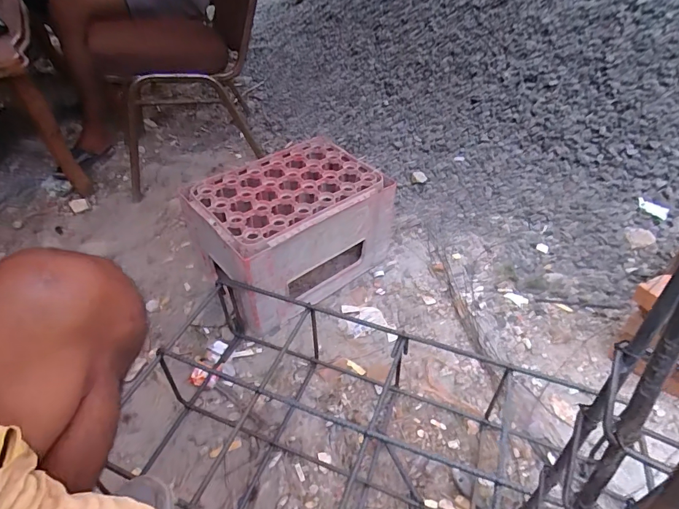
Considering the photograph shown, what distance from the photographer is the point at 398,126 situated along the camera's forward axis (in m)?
1.718

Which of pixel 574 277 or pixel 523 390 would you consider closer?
pixel 523 390

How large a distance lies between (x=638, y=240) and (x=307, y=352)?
3.347 feet

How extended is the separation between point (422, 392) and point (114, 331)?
0.684 m

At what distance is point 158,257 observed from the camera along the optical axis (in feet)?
3.820

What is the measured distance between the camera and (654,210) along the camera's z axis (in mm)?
1272

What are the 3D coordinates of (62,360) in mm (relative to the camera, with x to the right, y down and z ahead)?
(-207, 79, 308)

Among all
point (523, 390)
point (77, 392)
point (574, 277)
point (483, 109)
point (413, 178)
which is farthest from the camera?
point (483, 109)

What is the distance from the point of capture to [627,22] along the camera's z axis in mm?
1567

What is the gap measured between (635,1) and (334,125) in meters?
1.250

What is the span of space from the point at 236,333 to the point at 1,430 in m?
0.695

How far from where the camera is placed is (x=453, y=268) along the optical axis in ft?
3.755

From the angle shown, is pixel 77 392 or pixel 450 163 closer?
pixel 77 392

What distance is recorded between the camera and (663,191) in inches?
51.81

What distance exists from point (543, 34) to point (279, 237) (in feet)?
5.115

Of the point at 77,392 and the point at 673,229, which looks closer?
the point at 77,392

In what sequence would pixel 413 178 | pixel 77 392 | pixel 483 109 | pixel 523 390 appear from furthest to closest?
1. pixel 483 109
2. pixel 413 178
3. pixel 523 390
4. pixel 77 392

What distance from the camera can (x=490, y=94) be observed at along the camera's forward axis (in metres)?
1.658

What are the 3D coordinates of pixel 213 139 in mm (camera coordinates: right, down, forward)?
(-512, -468, 1675)

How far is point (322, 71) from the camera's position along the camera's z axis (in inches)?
84.84

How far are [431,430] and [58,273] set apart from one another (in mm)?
722

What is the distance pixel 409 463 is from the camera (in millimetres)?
755

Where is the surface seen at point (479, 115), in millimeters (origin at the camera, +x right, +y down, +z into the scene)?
(553, -551, 1633)
